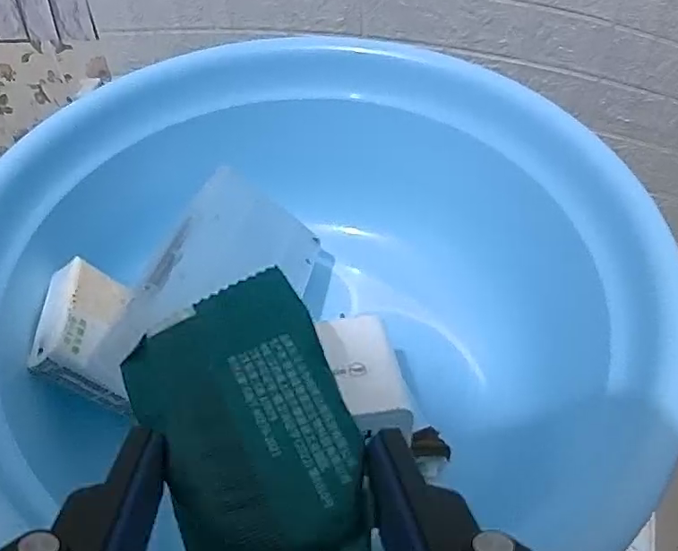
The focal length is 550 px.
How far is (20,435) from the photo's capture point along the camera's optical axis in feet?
0.46

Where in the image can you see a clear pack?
(227, 232)

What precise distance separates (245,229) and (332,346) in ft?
0.24

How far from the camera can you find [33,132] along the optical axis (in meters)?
0.20

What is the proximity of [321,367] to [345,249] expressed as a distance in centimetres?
14.8

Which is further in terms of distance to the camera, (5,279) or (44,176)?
(44,176)

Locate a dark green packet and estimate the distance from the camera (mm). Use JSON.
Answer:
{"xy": [262, 435], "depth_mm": 117}

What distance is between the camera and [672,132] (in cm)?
60.3

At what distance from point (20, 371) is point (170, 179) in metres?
0.12

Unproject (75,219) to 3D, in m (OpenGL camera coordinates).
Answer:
(-0.111, 0.025, -0.214)

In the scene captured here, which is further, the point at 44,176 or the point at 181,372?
the point at 44,176

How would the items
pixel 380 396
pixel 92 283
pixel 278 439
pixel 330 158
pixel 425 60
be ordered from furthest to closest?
1. pixel 330 158
2. pixel 425 60
3. pixel 92 283
4. pixel 380 396
5. pixel 278 439

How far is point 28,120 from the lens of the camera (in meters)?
0.88

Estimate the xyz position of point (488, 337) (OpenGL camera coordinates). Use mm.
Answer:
(67, -27, -237)

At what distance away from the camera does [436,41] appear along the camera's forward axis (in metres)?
0.62

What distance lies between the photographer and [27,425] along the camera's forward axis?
151 mm

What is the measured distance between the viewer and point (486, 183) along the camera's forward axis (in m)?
0.23

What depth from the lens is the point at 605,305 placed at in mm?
175

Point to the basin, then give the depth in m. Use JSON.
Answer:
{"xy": [498, 232], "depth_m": 0.233}

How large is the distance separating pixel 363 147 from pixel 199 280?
0.355ft
